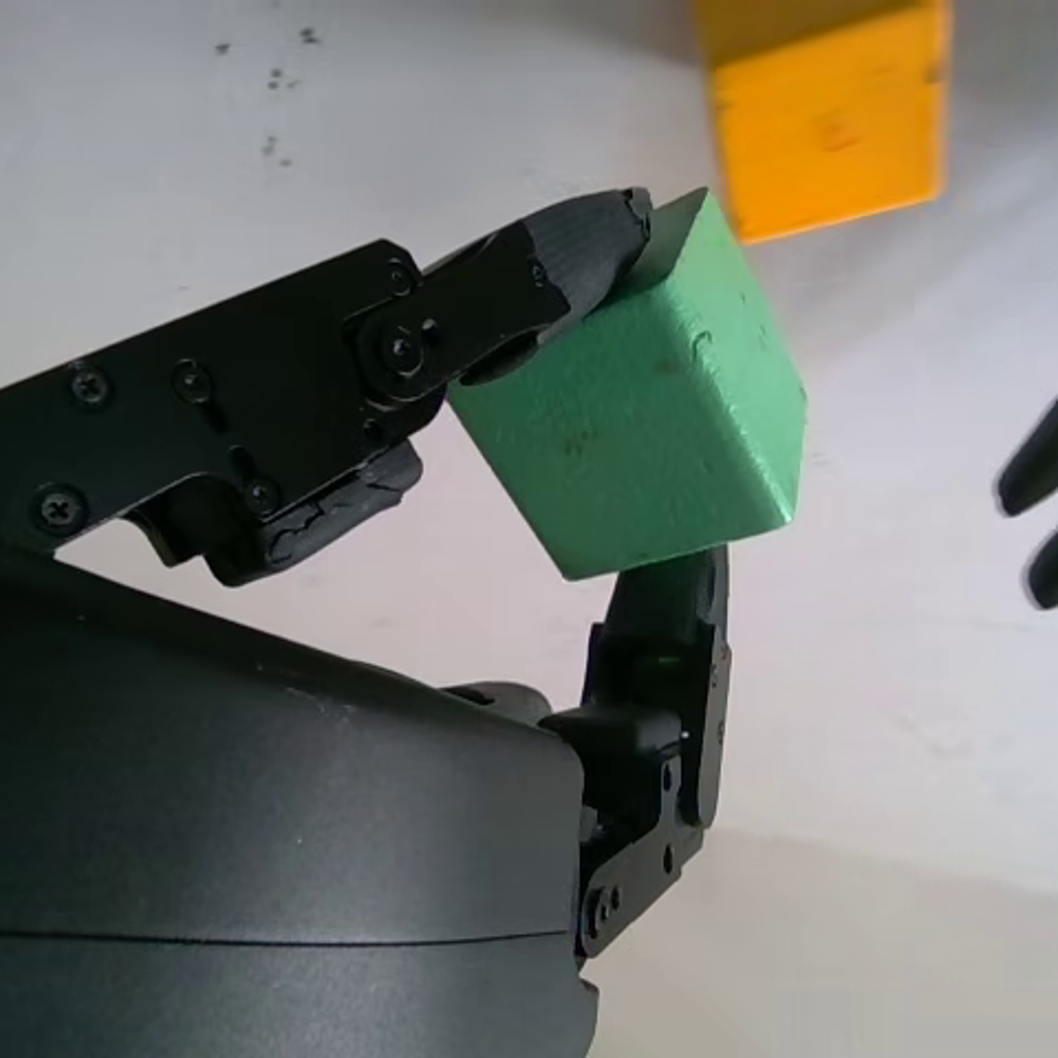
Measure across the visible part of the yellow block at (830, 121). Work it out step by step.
Real size ≈ 5.0 cm
Edges: (715, 121), (944, 121)
Size in the image = 944 − 715 = 229 px
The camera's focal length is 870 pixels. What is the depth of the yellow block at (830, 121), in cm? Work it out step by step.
Distance from the camera = focal length × real size ÷ size in the image = 870 × 5.0 ÷ 229 = 19.0 cm
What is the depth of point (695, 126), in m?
0.287
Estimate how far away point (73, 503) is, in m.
0.075
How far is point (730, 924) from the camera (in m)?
0.703
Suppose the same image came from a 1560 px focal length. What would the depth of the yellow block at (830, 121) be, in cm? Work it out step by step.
Distance from the camera = focal length × real size ÷ size in the image = 1560 × 5.0 ÷ 229 = 34.1 cm
